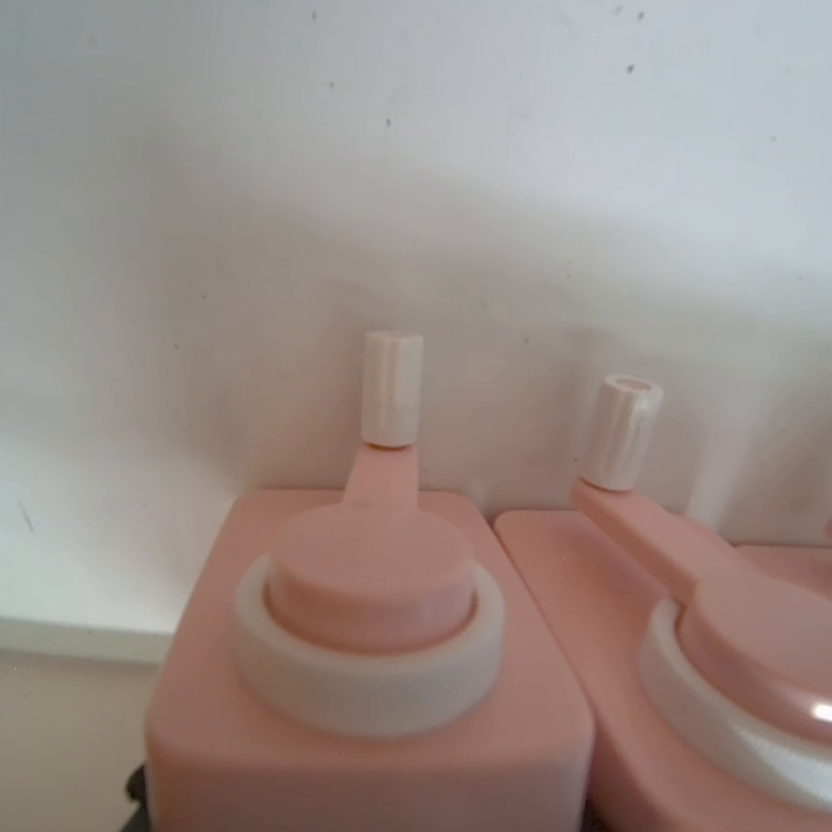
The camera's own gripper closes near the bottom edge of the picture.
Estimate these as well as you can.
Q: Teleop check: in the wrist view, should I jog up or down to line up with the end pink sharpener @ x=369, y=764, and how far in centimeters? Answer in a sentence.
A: Shift 3.3 cm up to line up.
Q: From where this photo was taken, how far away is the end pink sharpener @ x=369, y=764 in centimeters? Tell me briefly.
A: About 6.2 cm from the camera.
